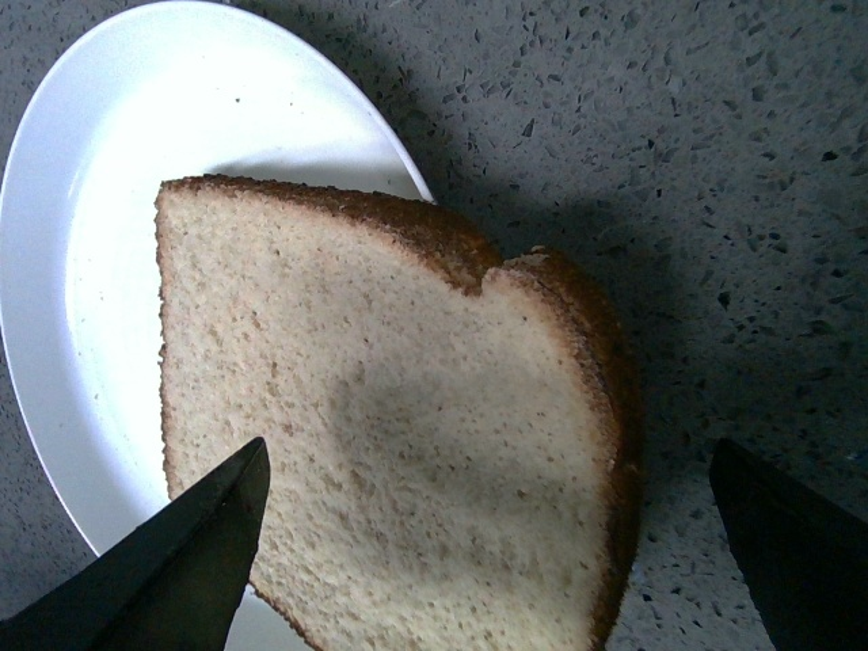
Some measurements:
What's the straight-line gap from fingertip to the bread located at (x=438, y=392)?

1.4cm

